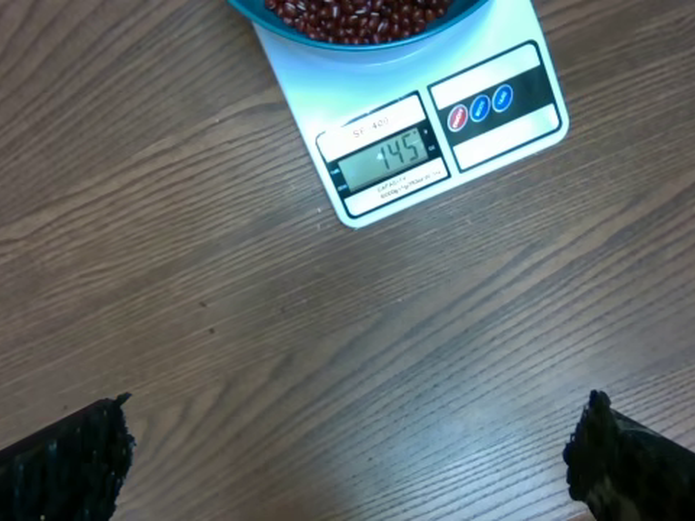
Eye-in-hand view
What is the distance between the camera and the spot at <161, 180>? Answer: Depth: 31.5cm.
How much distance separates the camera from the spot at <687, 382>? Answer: It's 31.1cm away.
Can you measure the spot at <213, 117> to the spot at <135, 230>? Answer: That's roughly 9.3cm.
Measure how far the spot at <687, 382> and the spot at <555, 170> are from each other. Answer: I get 17.2cm.
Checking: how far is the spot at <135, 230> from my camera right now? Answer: About 32.0cm from the camera.
